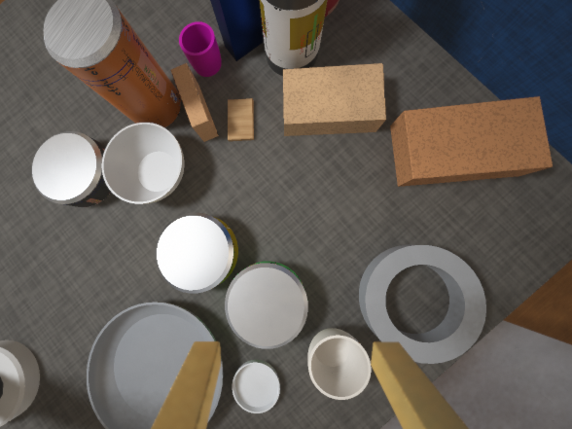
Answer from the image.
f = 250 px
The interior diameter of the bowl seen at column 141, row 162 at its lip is 87 mm.
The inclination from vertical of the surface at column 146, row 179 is 89 degrees.
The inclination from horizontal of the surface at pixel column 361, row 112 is 0 degrees.
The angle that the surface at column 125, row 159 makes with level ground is 56 degrees.
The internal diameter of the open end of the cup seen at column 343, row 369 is 51 mm.
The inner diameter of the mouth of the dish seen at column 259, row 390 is 49 mm.
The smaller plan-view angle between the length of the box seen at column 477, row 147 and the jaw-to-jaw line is 4 degrees.
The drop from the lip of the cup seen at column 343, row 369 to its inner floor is 40 mm.
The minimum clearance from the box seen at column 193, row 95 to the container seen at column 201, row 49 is 10 mm.
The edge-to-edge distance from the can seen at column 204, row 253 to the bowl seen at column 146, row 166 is 26 mm.
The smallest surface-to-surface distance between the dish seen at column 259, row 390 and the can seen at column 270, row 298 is 24 mm.
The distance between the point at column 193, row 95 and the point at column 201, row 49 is 89 mm.
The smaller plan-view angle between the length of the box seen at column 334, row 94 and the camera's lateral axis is 1 degree.
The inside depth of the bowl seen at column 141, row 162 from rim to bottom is 34 mm.
